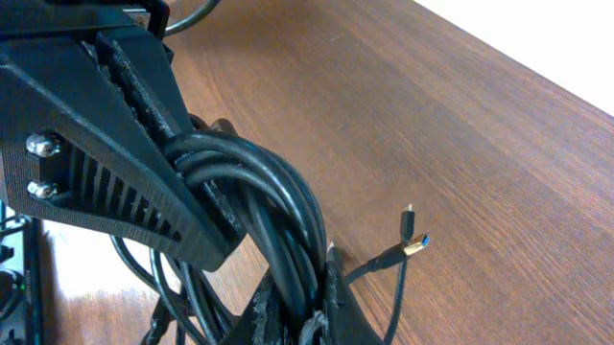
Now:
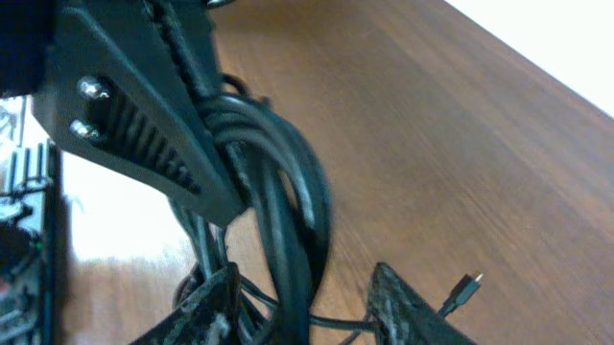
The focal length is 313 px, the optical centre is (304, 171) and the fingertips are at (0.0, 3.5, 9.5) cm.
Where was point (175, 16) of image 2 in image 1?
[123, 54]
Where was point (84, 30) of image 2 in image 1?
[20, 88]
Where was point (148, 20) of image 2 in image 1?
[92, 64]
